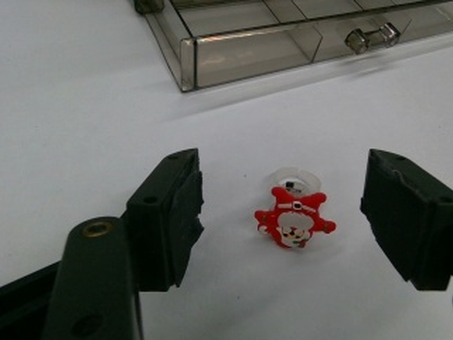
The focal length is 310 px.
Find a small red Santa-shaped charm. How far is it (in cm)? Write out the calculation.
Pixel: (289, 223)
Edge pixels: (255, 217), (320, 217)
Apparent size = 320 − 255 = 65 px
Real size ≈ 2.3 cm
Depth = focal length × real size ÷ apparent size = 310 × 2.3 ÷ 65 = 11.0 cm
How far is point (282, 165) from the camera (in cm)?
13.7
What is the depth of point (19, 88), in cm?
13.6
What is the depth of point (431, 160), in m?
0.154
